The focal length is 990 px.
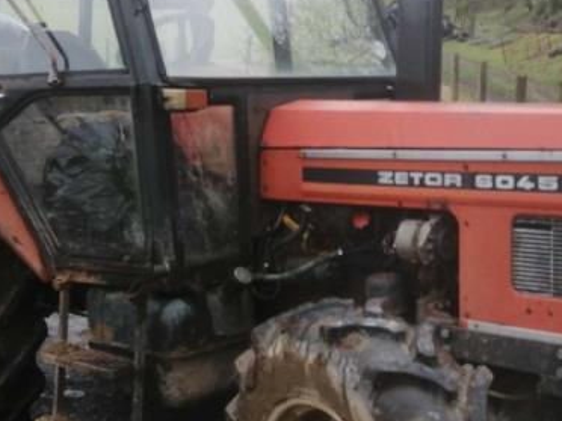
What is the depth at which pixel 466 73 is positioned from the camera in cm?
2567

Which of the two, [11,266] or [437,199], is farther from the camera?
[11,266]

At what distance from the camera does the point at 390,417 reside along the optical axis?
7.70 feet

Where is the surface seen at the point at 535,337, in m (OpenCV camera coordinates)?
(0.68, 0.34, 2.63)

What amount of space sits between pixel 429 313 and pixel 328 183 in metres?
0.53

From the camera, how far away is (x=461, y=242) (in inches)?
110

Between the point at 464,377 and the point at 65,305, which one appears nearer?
the point at 464,377

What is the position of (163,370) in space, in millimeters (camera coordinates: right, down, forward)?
(-387, 529, 3278)

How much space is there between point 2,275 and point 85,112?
718 mm

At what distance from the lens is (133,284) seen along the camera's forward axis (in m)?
3.30

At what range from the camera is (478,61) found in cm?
2816

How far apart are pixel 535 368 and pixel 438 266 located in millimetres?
428

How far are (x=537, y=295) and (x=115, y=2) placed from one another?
1.55 metres

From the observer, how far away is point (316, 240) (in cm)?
329

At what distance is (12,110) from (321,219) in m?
1.14

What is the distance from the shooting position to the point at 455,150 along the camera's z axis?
278 centimetres

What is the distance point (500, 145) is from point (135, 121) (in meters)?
1.14

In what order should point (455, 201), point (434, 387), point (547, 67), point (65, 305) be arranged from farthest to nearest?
1. point (547, 67)
2. point (65, 305)
3. point (455, 201)
4. point (434, 387)

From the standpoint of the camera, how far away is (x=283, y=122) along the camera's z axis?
3.26 metres

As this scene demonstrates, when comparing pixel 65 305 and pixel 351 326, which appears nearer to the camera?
pixel 351 326

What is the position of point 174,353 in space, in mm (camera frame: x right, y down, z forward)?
(-349, 470, 3251)

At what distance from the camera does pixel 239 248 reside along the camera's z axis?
3328 mm

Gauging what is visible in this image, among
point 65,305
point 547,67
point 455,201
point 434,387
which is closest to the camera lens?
point 434,387
